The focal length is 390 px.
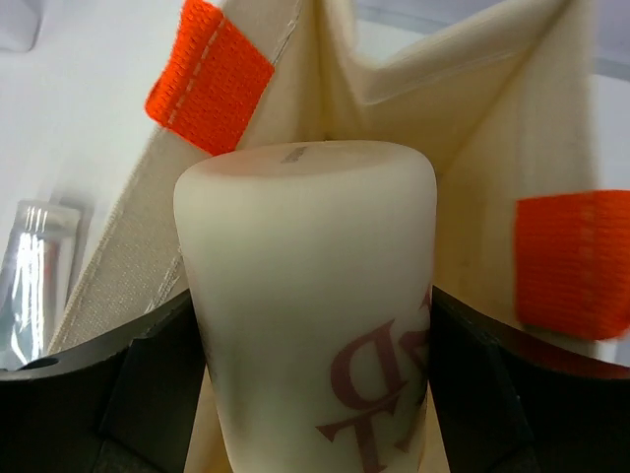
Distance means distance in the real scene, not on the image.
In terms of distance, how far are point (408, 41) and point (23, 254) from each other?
0.421 metres

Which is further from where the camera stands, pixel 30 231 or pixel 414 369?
pixel 30 231

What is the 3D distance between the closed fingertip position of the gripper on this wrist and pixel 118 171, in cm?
30.4

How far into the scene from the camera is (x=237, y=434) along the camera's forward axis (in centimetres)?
10.8

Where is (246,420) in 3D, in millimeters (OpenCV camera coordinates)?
(-19, 48, 103)

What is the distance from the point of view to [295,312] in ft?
0.278

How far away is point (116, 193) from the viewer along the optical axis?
0.367 m

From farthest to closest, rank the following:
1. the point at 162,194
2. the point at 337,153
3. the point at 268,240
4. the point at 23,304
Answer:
the point at 23,304 → the point at 162,194 → the point at 337,153 → the point at 268,240

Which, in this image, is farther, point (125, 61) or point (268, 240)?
point (125, 61)

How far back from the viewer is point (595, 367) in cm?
6.8

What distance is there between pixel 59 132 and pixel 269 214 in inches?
15.73

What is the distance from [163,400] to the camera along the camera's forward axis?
10.0cm

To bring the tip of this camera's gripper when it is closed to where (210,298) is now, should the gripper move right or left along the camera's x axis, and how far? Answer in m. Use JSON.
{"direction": "left", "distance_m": 0.024}

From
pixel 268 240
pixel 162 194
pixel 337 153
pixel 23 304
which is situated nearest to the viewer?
pixel 268 240

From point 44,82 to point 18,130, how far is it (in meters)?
0.055

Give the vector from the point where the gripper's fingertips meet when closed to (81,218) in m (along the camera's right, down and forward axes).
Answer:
(-0.226, -0.041, 0.218)

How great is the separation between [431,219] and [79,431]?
0.084m

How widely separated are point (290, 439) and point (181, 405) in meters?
0.035

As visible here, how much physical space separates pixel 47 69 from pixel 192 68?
0.384 meters

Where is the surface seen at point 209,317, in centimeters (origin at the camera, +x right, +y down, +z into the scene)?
(-2.8, 1.9, 9.7)

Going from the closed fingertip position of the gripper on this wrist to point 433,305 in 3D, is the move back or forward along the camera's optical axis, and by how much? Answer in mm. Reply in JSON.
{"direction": "back", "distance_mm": 27}

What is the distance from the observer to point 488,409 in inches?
3.38

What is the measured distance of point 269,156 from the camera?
10.5cm

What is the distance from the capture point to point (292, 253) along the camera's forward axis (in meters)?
0.081

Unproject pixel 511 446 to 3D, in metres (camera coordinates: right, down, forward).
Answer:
(0.038, 0.041, 0.076)

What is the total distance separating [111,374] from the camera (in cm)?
7.5

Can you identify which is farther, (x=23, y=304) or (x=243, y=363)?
(x=23, y=304)
